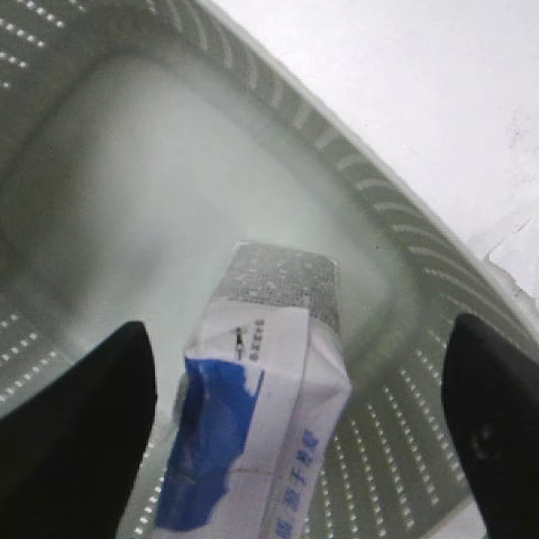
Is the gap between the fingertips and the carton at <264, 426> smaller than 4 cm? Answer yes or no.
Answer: Yes.
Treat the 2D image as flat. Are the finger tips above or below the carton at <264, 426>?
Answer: Above.
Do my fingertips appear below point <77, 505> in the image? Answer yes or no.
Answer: No.
